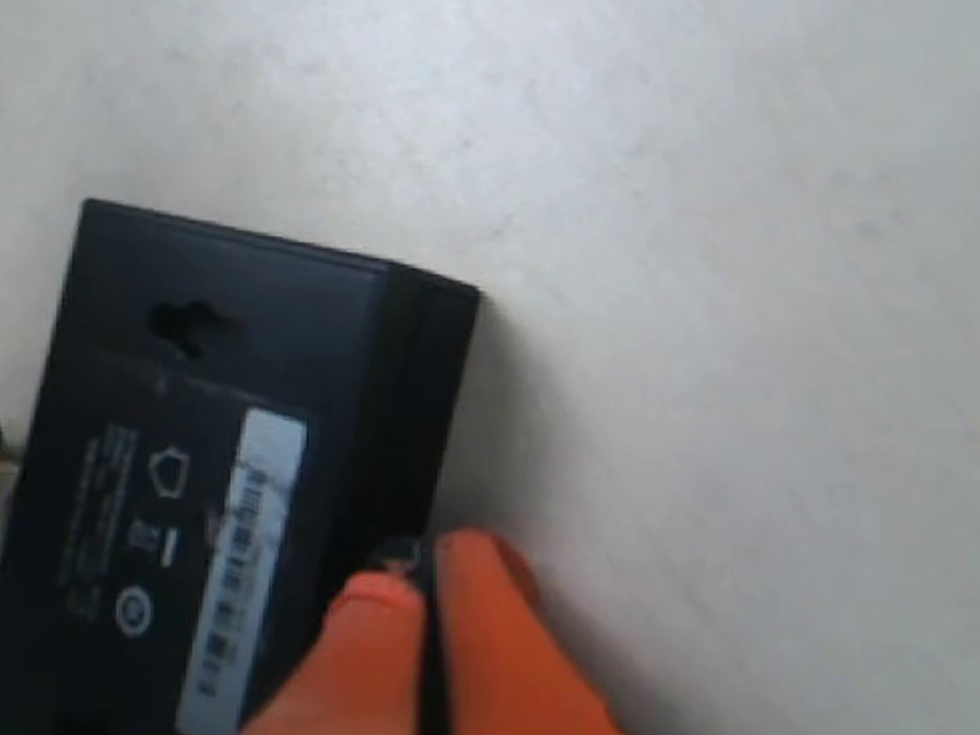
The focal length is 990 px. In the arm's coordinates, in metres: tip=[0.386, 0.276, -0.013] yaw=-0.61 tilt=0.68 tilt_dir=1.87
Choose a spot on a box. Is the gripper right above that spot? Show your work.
Box: at (183, 505)
Where the gripper would land: (462, 597)
Offset right in the image ≈ -0.023 m
Offset up in the image ≈ 0.012 m
Image right, in the arm's axes = (cos(yaw), sin(yaw)) = (cos(-0.61), sin(-0.61)) = (0.820, -0.573)
Image up, in the arm's axes = (-sin(yaw), cos(yaw)) = (0.573, 0.820)
Move = offset right × image right + offset up × image up = -0.023 × (0.820, -0.573) + 0.012 × (0.573, 0.820) = (-0.012, 0.023) m
Target = tip + move = (0.386, 0.276) + (-0.012, 0.023) = (0.374, 0.299) m
Length of the move = √((-0.012)² + 0.023²) = 0.026 m
Lined up (within 0.02 m)? 0.026 ≥ 0.02, so no
